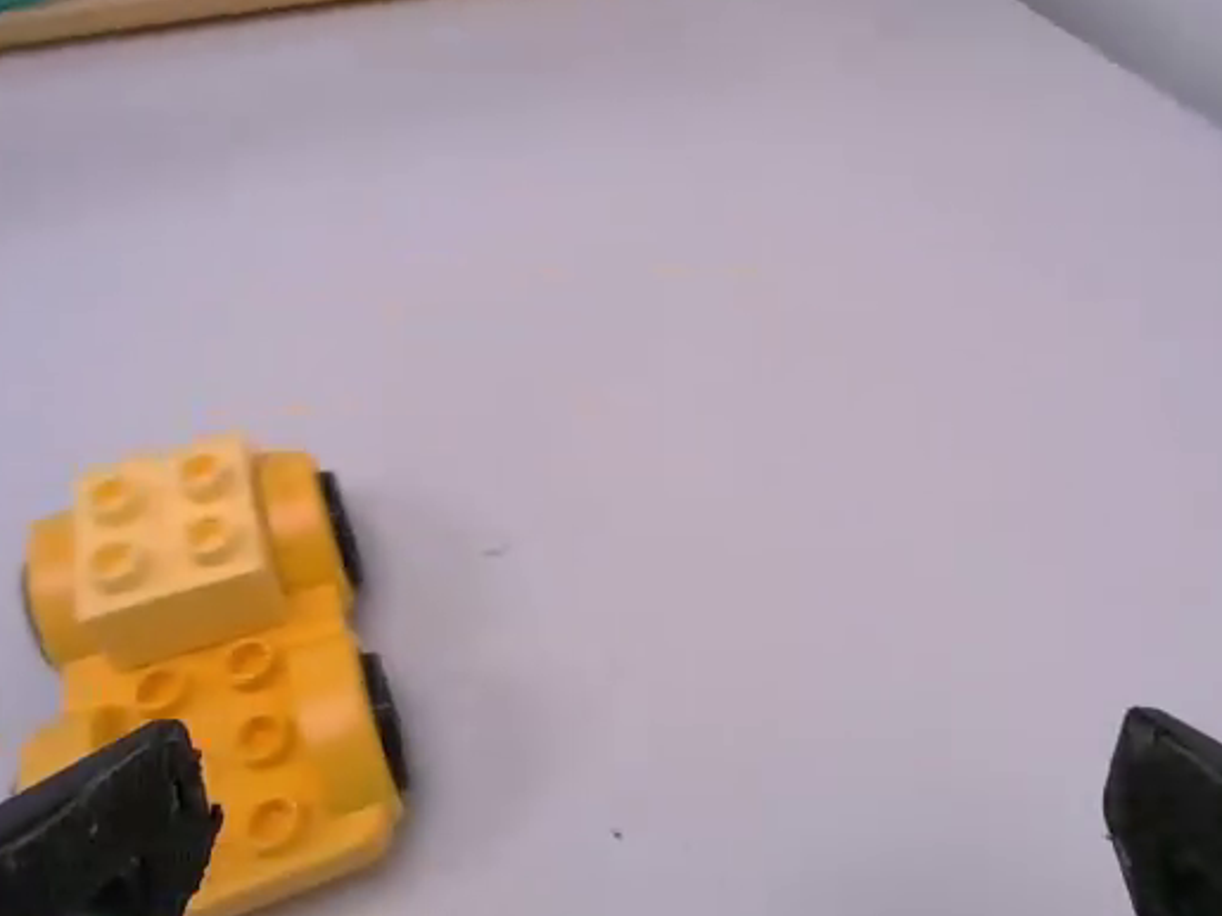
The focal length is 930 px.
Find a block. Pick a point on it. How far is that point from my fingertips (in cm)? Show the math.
Where the fingertips would meet: at (657, 767), depth ≈ 9.5 cm
Block: at (169, 546), depth ≈ 16.8 cm
Ahead = object depth − fingertip depth = 16.8 − 9.5 = 7.3 cm
Right of the fingertips ≈ -8.8 cm
Down from the fingertips ≈ -1.3 cm
Distance = √(ahead² + right² + down²) = √(7.3² + (-8.8)² + (-1.3)²) = 11.5 cm
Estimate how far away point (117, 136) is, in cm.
33.6
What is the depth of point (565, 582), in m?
0.211
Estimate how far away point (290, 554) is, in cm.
18.0
